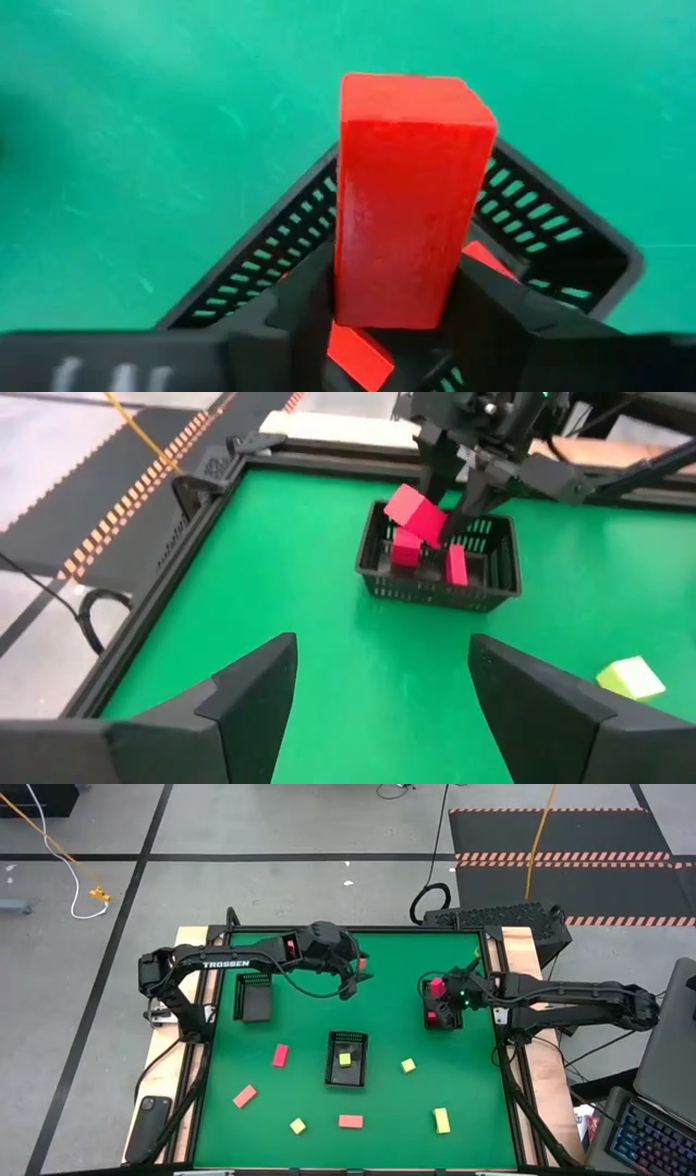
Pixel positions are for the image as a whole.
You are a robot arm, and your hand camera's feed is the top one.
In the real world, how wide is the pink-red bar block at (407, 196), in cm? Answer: 2.8 cm
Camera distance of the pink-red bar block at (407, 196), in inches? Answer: 2.8 in
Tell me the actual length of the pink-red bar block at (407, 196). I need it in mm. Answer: 63 mm
